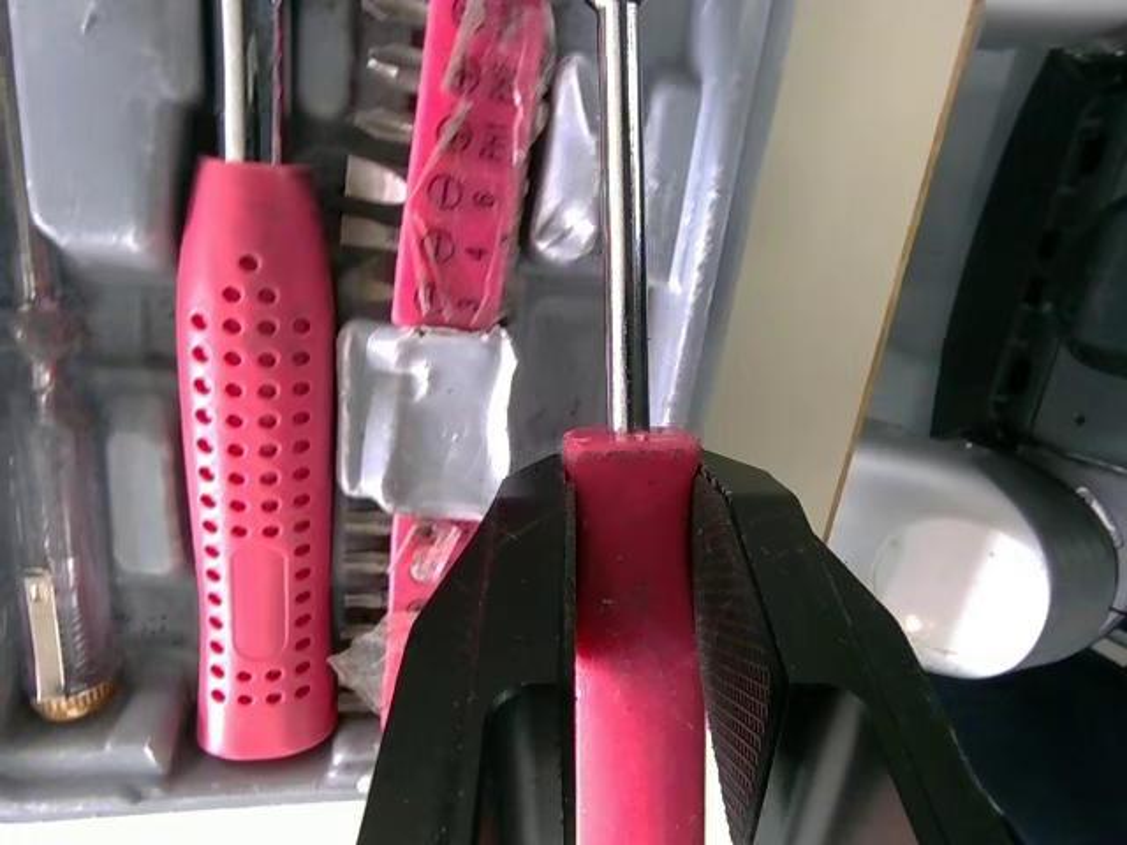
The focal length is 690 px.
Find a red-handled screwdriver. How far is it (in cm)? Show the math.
Pixel: (256, 286)
Opposite edges: (180, 380), (331, 379)
Apparent size = sqrt((331 - 180)^2 + (380 - 379)^2) = 151 px
Real size: about 2.2 cm
Distance = focal length * real size / apparent size = 690 * 2.2 / 151 = 10.1 cm
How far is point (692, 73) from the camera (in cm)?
10.6
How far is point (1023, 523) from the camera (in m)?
0.246
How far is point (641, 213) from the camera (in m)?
0.098
